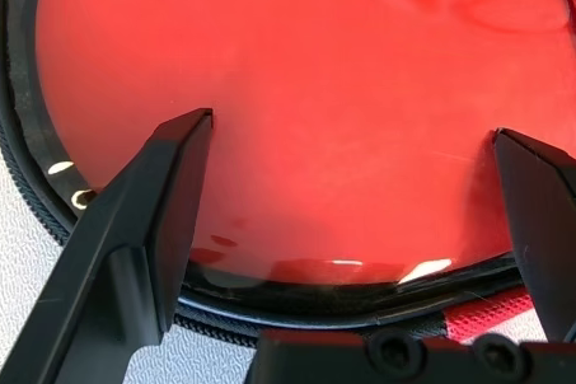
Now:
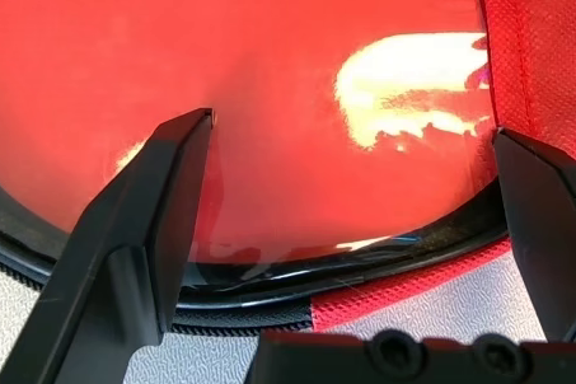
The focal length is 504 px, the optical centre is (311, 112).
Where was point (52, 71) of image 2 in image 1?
[165, 88]
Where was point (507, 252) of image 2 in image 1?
out of view
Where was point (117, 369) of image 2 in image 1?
on the gripper
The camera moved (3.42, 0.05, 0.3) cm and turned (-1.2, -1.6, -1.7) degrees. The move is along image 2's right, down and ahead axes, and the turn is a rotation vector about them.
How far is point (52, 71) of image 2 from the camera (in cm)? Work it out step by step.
Match in image 1: (165, 88)
Lens distortion: small
Corrected for the turn = (165, 88) rotated by (1.2, 1.6, 1.7) degrees = (181, 74)
Disparity in x = 181 − 52 = 129 px
Pixels from centre = 181 − 311 = -130 px
Depth = (focal length × move right − pixels from centre × move ahead) ÷ disparity = (504 × 3.42 − (-130) × 0.3) ÷ 129 = (1723.68 − (-39)) ÷ 129 = 1762.68 ÷ 129 = 13.7 cm
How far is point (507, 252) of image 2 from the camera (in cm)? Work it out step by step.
Match in image 1: out of view, so can't triangulate
Estimated depth ≈ 13.9 cm
